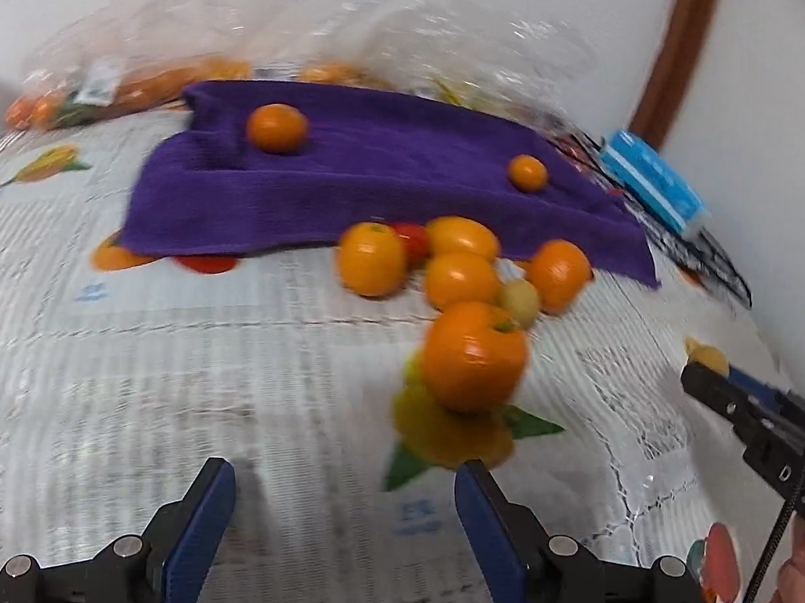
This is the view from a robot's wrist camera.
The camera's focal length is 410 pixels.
Input: Which has the larger distance to the camera, the large orange located at (474,354) or the larger orange located at (372,256)?
Output: The larger orange.
Input: distance from camera to the purple towel? Measure in cm.
Output: Around 29.0 centimetres.
Input: Before I do anything, I need to know how wide the larger orange located at (372,256) is. Measure in cm.
Output: Around 3.1 centimetres.
Input: Estimate how far the larger orange located at (372,256) lies from the large orange located at (474,354) in the physical scene. Measure in cm.
Output: Around 6.5 centimetres.
